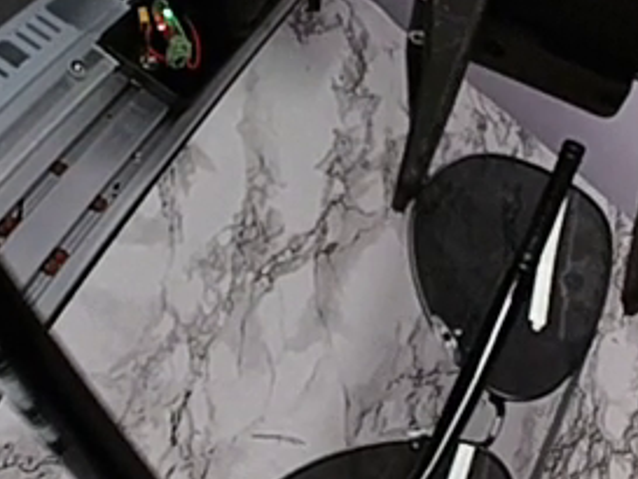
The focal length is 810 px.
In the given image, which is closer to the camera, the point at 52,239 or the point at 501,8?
the point at 501,8

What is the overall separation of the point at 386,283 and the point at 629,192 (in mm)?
384

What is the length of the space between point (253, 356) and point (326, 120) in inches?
7.95

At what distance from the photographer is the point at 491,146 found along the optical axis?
0.654m

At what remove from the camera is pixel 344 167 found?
53.1 centimetres

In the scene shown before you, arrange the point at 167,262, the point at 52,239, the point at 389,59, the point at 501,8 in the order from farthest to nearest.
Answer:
the point at 389,59
the point at 167,262
the point at 52,239
the point at 501,8

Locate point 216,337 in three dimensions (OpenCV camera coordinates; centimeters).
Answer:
(-5.2, 4.9, 40.4)

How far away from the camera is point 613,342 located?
60.2 centimetres

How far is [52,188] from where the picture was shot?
0.398 meters

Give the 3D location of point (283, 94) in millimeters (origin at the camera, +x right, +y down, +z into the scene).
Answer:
(-24, -98, 540)

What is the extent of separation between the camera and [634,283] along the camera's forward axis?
0.191 m

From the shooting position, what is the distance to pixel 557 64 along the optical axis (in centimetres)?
23.5

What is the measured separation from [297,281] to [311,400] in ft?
0.238

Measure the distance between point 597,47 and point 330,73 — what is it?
369 millimetres

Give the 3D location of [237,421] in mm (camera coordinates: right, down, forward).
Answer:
(-40, 88, 383)

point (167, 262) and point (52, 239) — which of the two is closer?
point (52, 239)

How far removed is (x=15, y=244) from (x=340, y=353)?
0.184 meters

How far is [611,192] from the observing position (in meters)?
0.766

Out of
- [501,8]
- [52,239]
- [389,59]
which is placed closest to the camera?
[501,8]

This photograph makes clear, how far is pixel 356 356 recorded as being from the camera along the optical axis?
44.8 centimetres

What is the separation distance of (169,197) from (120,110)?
63 millimetres

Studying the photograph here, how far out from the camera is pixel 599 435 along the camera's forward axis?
0.532 m

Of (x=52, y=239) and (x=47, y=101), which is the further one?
(x=47, y=101)
